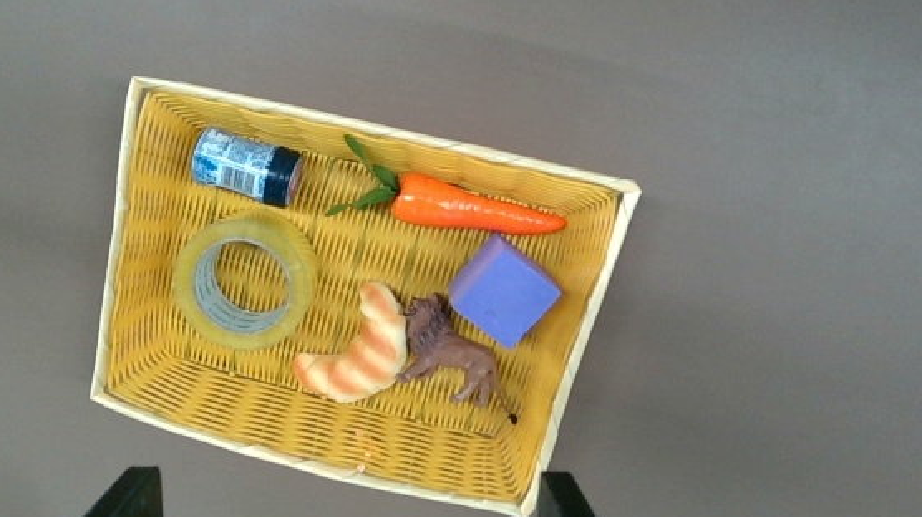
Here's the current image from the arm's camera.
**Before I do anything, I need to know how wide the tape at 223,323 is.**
11.8 cm or so.

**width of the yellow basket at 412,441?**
I'd say 38.4 cm.

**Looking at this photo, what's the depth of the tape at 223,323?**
Depth: 53.7 cm.

